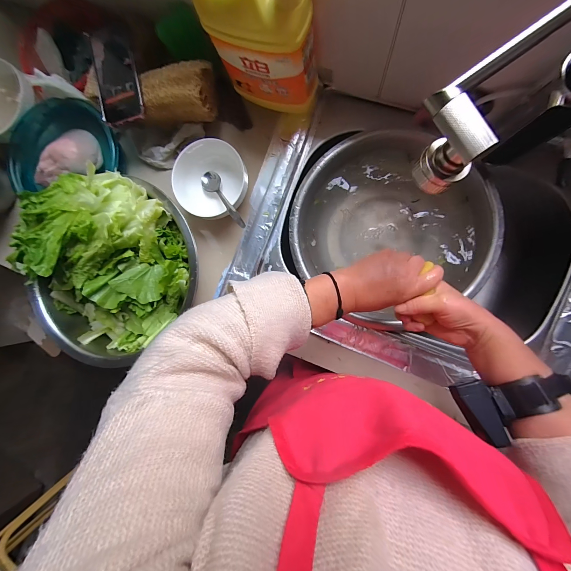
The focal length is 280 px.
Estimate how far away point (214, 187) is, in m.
0.462
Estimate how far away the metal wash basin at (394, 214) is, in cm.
51.0
